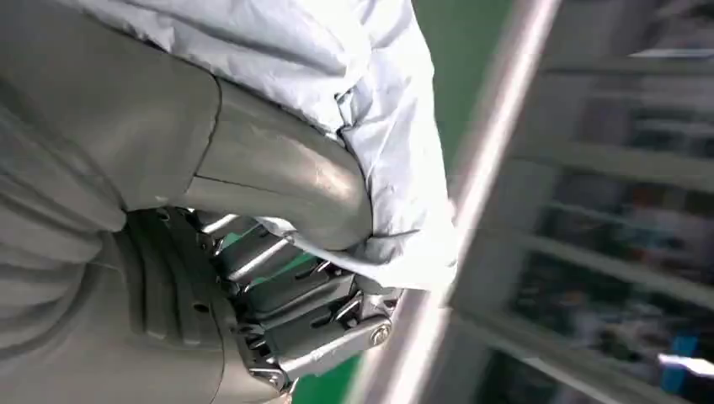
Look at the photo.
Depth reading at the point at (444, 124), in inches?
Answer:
23.6 inches
